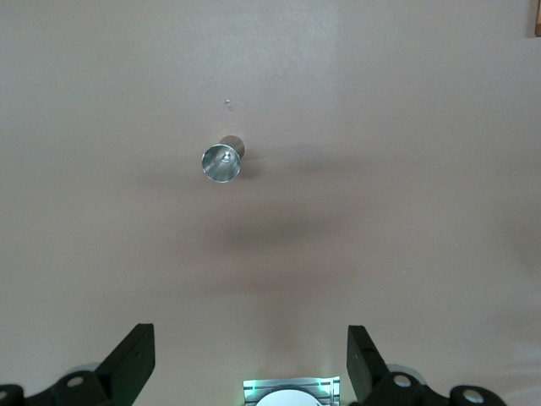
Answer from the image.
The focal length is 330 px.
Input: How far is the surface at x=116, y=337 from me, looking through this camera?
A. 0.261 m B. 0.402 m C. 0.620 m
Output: C.
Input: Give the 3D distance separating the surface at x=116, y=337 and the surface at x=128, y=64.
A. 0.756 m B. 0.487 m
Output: B.
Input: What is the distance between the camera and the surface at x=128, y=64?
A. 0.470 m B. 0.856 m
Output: A.
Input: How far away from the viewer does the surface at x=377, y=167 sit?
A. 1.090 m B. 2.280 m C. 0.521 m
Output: C.
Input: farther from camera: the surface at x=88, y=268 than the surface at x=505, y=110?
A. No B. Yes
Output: B.
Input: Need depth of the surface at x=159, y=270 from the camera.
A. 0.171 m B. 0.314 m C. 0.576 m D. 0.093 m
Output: C.
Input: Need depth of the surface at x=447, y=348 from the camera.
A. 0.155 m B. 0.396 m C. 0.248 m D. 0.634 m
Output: D.
